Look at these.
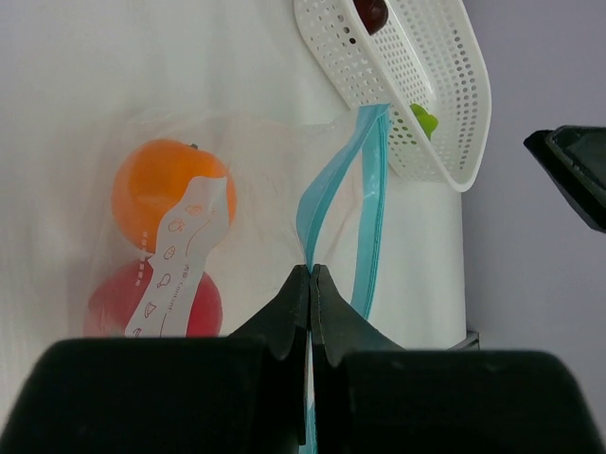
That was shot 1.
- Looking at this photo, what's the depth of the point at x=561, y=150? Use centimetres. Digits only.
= 20.6
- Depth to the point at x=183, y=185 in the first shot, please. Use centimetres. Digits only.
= 22.1
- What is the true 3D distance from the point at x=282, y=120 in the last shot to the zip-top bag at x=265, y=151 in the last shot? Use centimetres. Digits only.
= 4.3
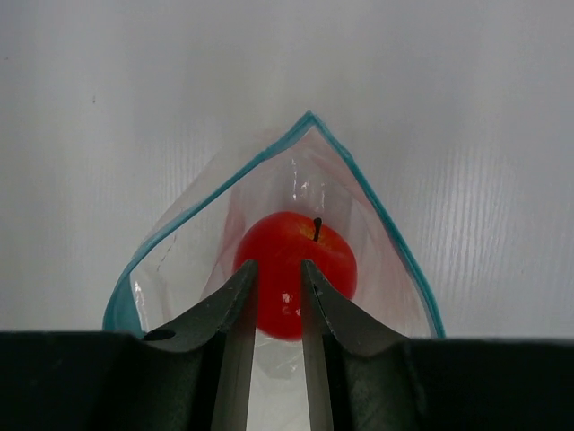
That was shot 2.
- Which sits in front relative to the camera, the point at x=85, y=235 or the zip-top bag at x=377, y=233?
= zip-top bag at x=377, y=233
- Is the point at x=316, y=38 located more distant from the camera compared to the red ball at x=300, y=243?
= yes
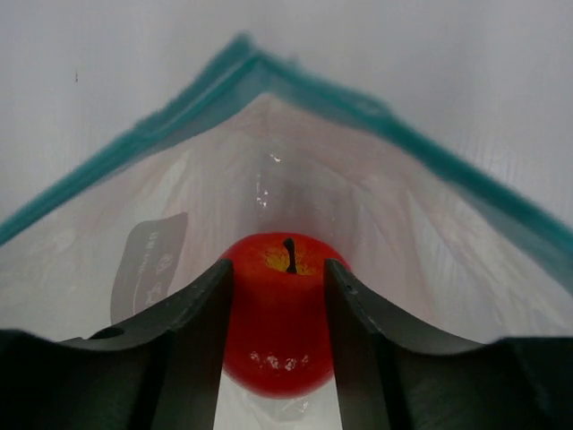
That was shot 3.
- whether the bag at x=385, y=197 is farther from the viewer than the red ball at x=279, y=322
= yes
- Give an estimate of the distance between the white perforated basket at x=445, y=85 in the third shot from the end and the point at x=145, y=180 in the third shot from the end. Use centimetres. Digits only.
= 53.0
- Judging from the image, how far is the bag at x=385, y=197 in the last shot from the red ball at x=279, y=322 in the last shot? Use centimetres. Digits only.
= 9.7
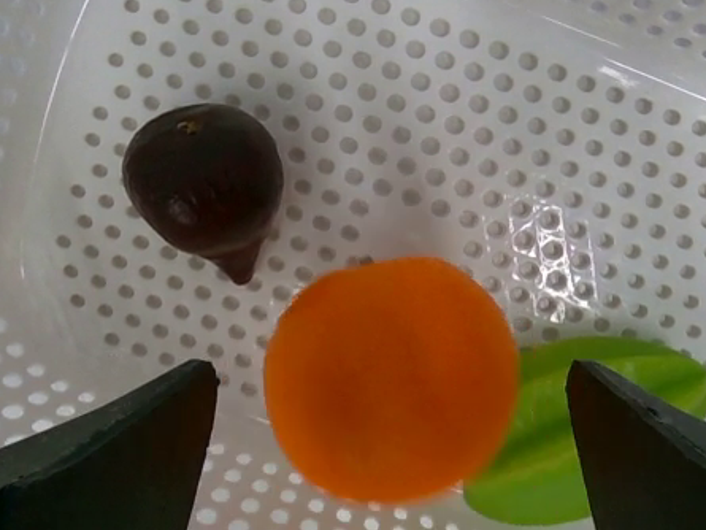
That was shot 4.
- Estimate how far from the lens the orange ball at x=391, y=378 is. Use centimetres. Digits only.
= 18.2
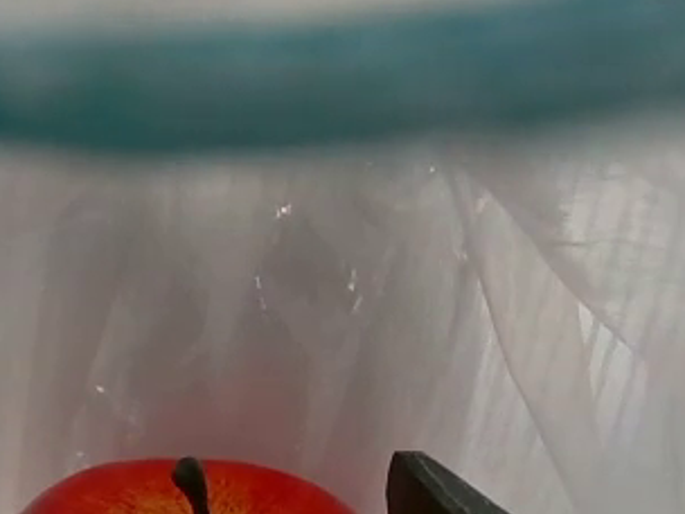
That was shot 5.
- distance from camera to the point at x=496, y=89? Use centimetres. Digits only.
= 16.4
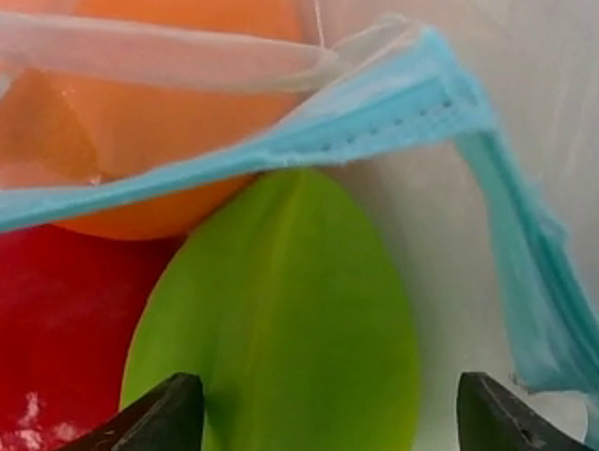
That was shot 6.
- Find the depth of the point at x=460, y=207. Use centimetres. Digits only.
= 15.1
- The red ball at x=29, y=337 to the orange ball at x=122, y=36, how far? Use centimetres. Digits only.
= 6.5
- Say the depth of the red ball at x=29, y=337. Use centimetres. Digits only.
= 15.6
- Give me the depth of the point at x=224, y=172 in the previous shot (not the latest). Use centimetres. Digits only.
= 16.5
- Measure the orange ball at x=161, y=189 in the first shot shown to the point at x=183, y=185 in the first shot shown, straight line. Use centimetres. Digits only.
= 1.3
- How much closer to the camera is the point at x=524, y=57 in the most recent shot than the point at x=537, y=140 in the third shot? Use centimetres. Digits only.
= 3.7
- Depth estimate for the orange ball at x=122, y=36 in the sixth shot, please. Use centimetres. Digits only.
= 14.1
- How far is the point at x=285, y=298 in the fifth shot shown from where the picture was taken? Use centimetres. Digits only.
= 16.8
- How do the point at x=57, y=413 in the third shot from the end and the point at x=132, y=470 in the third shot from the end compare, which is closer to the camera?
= point at x=132, y=470 in the third shot from the end
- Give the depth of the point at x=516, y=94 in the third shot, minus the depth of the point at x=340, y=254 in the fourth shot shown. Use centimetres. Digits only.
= -7.2
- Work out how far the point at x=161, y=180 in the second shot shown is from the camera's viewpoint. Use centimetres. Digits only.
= 27.7
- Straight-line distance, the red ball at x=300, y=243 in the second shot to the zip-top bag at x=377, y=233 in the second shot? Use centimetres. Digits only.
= 7.4
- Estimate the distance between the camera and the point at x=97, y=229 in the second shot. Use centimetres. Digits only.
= 29.6
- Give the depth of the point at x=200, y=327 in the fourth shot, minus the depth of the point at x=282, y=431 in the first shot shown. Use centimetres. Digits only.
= 19.5
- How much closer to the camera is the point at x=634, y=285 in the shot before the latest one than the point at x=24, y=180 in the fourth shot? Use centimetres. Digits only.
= 8.2
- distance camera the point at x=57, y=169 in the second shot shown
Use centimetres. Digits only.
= 29.4
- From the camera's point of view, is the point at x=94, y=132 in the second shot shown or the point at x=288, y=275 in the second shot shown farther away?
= point at x=94, y=132 in the second shot shown
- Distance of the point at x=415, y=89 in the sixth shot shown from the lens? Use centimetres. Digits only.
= 14.4
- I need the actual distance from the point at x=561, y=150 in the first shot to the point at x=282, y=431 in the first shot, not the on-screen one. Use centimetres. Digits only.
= 22.1
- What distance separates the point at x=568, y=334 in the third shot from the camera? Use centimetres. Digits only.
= 18.9
